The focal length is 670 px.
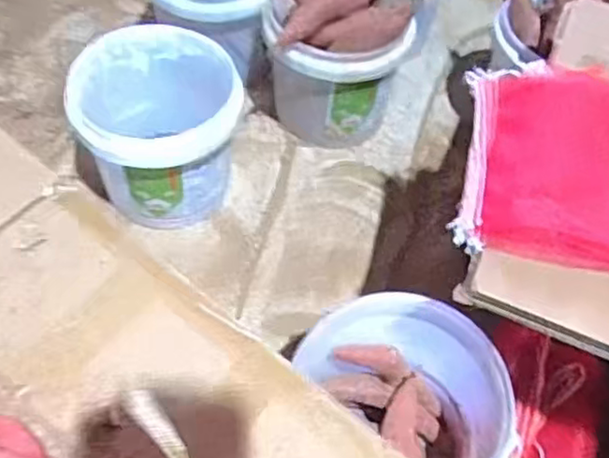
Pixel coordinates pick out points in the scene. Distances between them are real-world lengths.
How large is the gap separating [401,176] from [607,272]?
485 millimetres

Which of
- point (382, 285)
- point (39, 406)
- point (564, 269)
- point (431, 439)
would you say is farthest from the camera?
point (382, 285)

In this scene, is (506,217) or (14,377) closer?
(14,377)

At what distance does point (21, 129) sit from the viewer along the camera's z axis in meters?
1.040

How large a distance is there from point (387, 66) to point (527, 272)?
434 millimetres

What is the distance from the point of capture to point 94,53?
2.978 ft

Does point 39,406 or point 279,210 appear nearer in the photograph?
point 39,406

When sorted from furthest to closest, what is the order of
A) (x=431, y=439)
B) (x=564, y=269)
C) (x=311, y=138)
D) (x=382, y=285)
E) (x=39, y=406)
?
1. (x=311, y=138)
2. (x=382, y=285)
3. (x=431, y=439)
4. (x=564, y=269)
5. (x=39, y=406)

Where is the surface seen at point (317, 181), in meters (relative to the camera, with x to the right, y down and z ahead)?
(0.020, -0.072, 1.020)

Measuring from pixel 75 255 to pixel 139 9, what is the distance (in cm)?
84.0

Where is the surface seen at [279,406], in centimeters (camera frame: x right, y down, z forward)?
(-1.8, 12.8, 48.9)

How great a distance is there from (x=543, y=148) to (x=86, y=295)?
0.442 metres

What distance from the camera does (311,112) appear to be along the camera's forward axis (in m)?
1.018

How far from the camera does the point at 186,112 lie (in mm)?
1154

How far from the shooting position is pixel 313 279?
91.6 cm

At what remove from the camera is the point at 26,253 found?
55.4 cm

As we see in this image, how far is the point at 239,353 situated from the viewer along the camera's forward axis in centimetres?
50.9

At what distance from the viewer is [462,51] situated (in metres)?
1.209

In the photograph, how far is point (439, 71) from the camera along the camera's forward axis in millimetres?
1172

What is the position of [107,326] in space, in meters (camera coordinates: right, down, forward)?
(-0.150, 0.074, 0.517)

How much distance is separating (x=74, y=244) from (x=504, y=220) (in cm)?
37.0

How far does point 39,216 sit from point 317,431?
29.4 centimetres

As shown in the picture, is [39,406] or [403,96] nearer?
[39,406]
